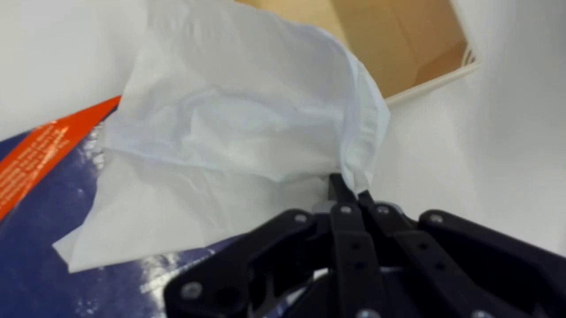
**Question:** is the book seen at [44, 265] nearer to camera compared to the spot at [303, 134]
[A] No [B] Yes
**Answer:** A

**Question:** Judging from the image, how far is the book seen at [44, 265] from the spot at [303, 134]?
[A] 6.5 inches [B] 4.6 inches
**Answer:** A

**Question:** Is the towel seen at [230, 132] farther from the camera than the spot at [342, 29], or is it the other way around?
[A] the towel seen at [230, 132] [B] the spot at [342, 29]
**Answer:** B

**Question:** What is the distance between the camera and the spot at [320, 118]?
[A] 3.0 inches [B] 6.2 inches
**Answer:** B

